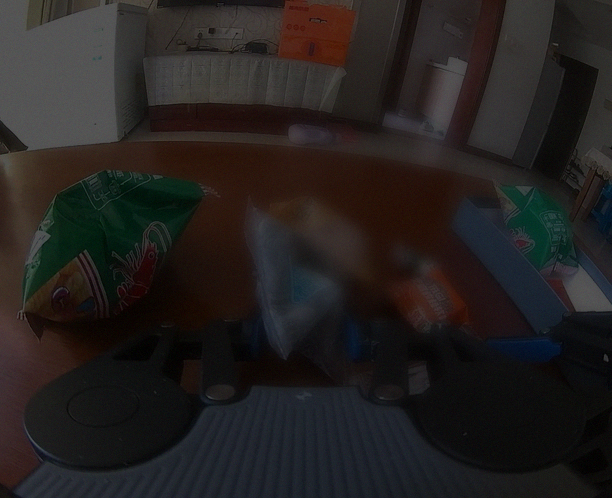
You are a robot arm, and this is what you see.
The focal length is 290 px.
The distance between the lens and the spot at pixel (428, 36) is 2.7 m.
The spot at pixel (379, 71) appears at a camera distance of 1.9 m.
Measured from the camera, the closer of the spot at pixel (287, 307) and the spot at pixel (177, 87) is the spot at pixel (287, 307).
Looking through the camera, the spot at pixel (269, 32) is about 1.6 m away.
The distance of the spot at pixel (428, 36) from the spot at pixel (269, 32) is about 2.3 m.
